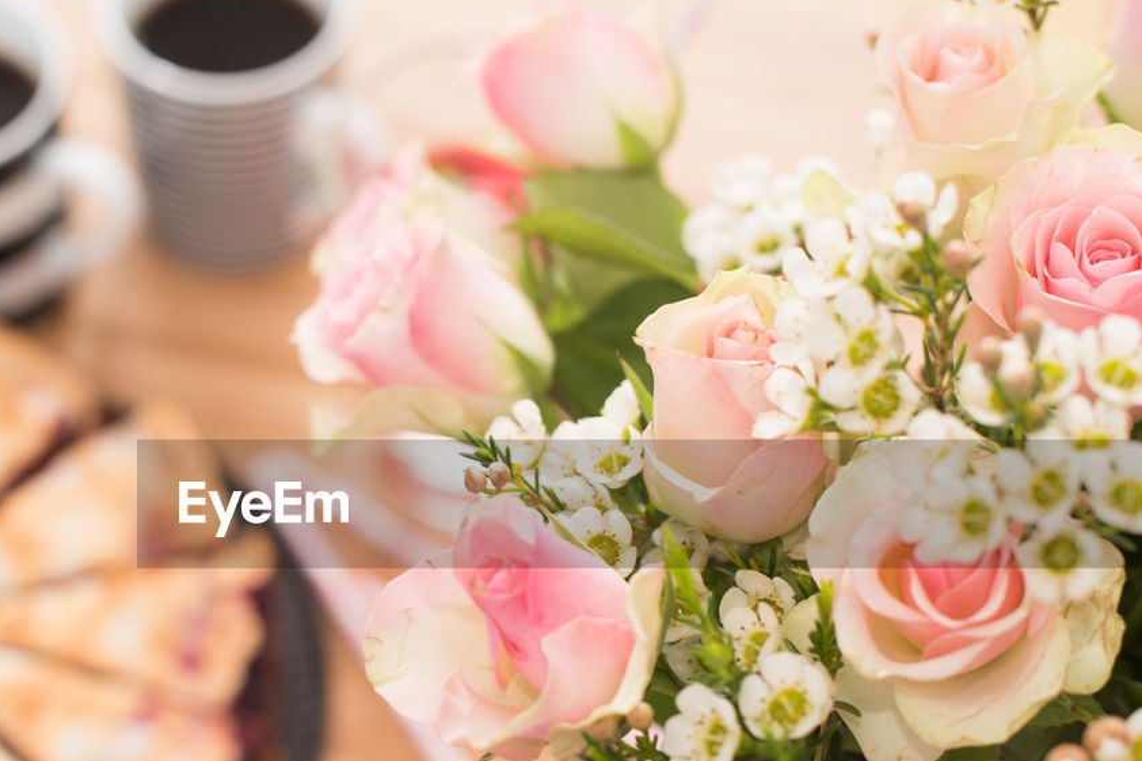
Input: camera to the rose bud located at 726,415 distance pls
(Unit: centimetres) Answer in JSON.
Output: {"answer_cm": 45.4}
Input: I'd like the distance from the camera to the pink rose located at 943,624. (Unit: centimetres) Answer in JSON.
Output: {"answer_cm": 43.7}
Input: From where this photo was taken, how far away is the cake slice located at 134,628 in centimetres? Answer in JSON.
Output: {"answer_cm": 77.2}
Input: Give the depth of the sliced cake located at 72,518 relative to the camera. (Unit: centimetres) Answer in JSON.
Output: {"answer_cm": 79.7}
Input: Estimate the camera's range to the point at 175,718. (Unit: centimetres) Answer in JSON.
Output: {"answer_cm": 75.4}
Input: From the camera's viewpoint, is the point at 278,269 closer in than the point at 579,392? Answer in JSON.
Output: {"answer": false}
